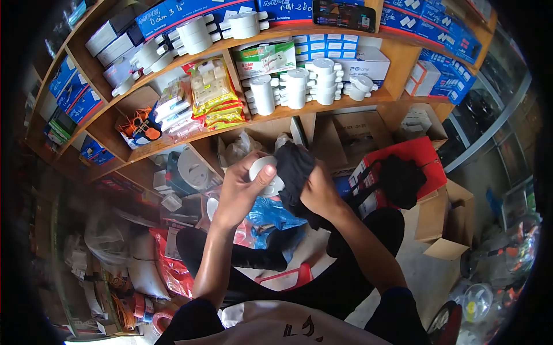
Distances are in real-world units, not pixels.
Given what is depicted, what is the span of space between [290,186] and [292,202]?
31mm

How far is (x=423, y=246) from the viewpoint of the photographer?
858 mm

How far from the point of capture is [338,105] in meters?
0.59

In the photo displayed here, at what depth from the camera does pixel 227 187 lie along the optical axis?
0.27 m

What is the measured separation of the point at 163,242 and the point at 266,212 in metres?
0.79

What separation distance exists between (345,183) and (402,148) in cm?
34.9

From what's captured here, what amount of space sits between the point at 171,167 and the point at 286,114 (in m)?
0.75

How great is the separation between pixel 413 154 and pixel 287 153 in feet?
1.99

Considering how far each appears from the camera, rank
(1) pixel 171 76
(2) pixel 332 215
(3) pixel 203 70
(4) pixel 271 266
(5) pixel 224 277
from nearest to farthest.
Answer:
1. (2) pixel 332 215
2. (5) pixel 224 277
3. (3) pixel 203 70
4. (1) pixel 171 76
5. (4) pixel 271 266

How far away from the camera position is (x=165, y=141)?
1.902 ft

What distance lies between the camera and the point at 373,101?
23.82 inches

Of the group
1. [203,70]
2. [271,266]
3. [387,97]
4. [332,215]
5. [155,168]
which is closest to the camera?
[332,215]

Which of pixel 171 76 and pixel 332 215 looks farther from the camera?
pixel 171 76

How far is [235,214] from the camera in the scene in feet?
0.86

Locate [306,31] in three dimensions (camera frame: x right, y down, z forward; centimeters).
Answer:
(6.9, -34.1, 32.2)

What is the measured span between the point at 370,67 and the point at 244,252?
35.05 inches

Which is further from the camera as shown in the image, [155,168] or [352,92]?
[155,168]

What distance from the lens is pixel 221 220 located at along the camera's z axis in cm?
26.5

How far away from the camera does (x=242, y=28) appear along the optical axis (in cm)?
29.9

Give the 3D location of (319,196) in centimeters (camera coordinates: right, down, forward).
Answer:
(6.6, 3.7, 26.9)

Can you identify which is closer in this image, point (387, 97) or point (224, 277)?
point (224, 277)

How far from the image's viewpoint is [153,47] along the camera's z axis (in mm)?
262

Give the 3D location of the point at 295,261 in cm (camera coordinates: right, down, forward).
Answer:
(11.0, 55.3, 100.0)
